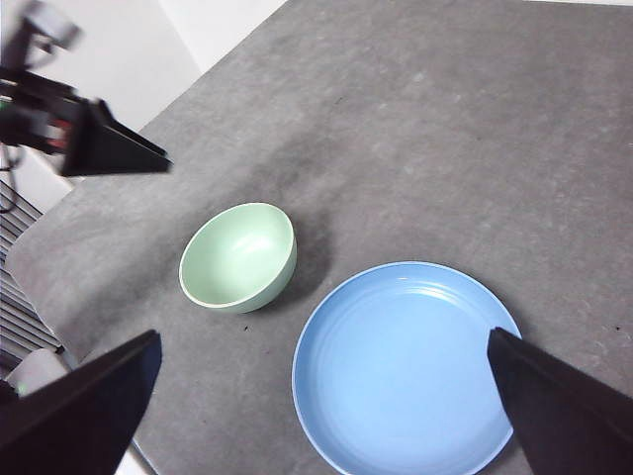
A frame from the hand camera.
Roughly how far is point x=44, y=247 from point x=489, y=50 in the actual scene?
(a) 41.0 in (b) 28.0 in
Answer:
(b) 28.0 in
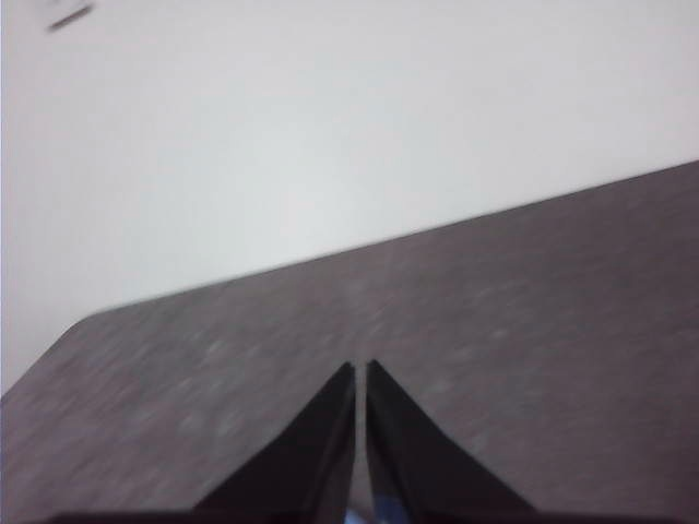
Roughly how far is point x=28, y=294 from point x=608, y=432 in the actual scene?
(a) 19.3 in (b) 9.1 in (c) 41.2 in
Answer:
(c) 41.2 in
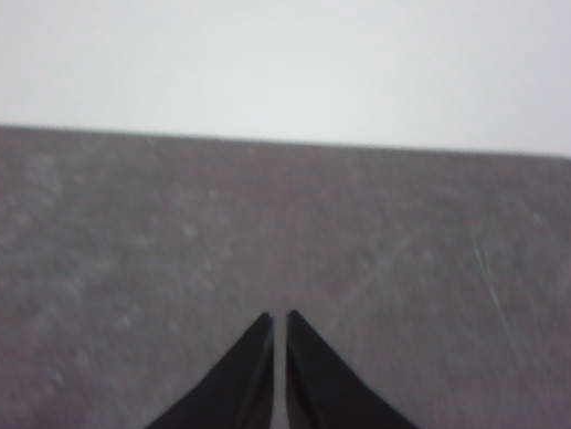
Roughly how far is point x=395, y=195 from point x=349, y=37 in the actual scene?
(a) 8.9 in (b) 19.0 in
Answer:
(a) 8.9 in
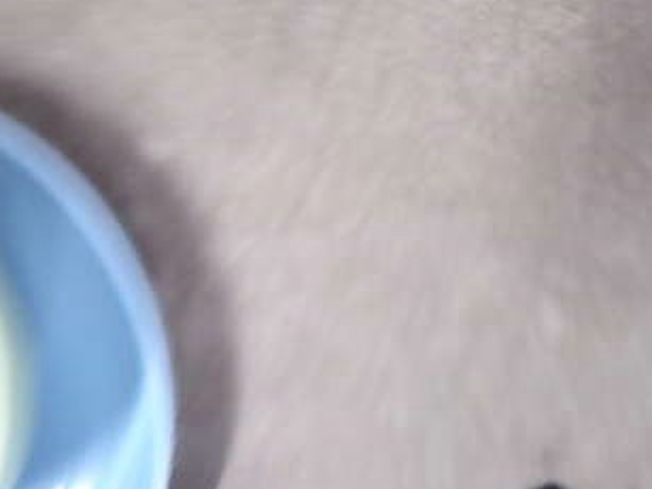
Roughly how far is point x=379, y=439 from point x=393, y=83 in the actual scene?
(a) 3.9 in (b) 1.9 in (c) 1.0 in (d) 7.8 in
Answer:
(a) 3.9 in
